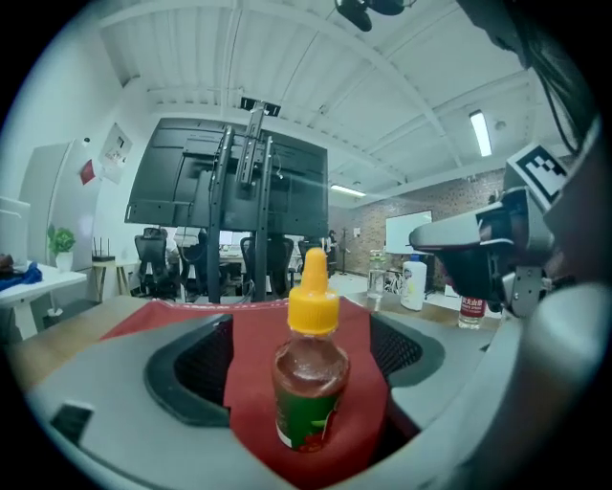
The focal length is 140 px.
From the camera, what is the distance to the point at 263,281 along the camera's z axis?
2.245 feet

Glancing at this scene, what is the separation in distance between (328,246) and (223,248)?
11.569ft

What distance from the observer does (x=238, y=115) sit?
1.75m

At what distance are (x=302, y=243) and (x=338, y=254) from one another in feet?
10.46

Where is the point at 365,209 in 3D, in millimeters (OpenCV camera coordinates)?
(2271, -1295, 5155)

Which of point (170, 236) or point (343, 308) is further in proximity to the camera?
point (170, 236)

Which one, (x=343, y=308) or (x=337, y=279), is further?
(x=337, y=279)

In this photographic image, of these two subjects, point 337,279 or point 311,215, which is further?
point 337,279

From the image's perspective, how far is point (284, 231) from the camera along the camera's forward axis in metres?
0.84

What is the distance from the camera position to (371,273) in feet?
1.80

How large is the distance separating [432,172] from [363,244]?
3.22 meters

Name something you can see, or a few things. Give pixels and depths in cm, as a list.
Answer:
- wheeled stand (218, 191): 59.6 cm

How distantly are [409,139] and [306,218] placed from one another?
3.19 metres

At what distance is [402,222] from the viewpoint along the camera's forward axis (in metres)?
3.34

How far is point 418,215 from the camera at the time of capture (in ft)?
9.69

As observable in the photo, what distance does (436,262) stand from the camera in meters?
2.92

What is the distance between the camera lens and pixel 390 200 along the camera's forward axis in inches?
169.87

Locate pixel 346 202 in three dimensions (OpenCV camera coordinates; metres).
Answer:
(1.645, -1.639, 5.552)
